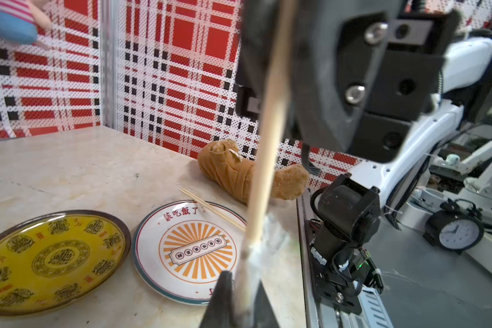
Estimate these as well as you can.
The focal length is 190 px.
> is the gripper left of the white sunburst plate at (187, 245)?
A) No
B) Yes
A) No
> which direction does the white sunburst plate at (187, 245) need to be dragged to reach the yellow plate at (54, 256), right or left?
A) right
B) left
B) left
